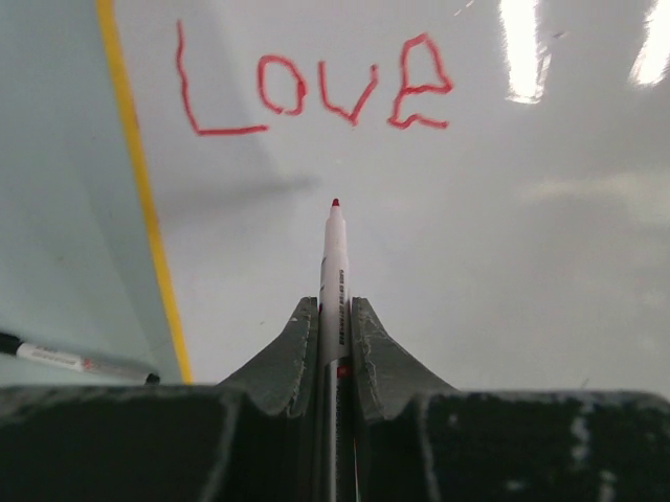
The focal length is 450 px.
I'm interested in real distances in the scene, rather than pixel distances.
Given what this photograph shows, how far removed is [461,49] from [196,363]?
0.23 metres

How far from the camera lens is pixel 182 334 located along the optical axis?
270mm

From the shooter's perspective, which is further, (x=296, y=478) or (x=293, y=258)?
(x=293, y=258)

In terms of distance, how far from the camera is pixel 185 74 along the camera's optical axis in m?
0.19

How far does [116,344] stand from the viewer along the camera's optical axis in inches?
13.23

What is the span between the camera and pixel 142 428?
0.03 meters

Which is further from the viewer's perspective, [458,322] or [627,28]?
[458,322]

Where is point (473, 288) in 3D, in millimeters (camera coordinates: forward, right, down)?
(245, 76, 20)

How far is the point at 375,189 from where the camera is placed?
0.21m

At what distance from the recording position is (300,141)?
0.20 meters

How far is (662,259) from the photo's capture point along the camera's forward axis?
0.24 meters

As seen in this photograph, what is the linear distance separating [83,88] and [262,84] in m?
0.27

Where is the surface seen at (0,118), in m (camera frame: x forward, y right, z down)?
(0.366, -0.271, -0.107)

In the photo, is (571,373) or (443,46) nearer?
(443,46)

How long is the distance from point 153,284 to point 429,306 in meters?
0.21

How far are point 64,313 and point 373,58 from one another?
0.30 meters

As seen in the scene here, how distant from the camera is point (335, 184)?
0.695 ft
